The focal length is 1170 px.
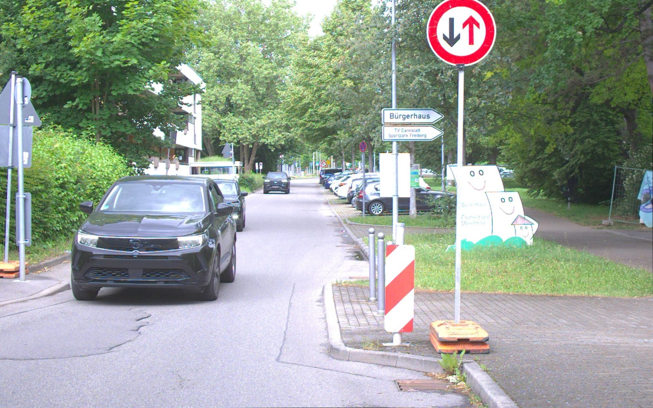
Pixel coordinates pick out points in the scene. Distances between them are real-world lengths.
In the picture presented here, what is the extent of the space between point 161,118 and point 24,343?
23.2 meters

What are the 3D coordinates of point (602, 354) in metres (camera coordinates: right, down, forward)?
(2.34, 1.30, 9.82)

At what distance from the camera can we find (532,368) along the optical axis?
904cm

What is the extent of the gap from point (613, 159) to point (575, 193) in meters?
6.67

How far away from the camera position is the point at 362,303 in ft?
47.8

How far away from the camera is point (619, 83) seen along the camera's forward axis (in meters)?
40.3

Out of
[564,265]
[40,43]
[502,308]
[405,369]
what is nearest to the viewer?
[405,369]

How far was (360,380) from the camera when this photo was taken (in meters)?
9.16

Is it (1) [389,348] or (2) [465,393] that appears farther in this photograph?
(1) [389,348]

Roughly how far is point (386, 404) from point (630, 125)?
41.0 metres

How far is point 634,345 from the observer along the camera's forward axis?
34.9 feet

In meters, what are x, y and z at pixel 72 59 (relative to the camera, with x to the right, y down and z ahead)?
(-7.11, -3.93, 32.89)

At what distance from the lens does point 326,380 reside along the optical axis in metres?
9.08

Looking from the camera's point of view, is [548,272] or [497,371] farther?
[548,272]

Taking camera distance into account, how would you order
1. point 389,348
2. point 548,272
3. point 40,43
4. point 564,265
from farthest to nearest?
point 40,43, point 564,265, point 548,272, point 389,348

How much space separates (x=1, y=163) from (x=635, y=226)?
24.4 metres

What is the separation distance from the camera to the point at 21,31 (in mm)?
31496

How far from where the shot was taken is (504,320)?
42.7ft

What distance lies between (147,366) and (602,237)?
2529 cm

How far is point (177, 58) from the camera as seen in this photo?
113 feet

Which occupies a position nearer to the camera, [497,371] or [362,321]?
[497,371]

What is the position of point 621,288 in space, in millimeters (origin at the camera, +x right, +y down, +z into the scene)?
(4475, 1323, 17532)

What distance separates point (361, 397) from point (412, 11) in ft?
64.4
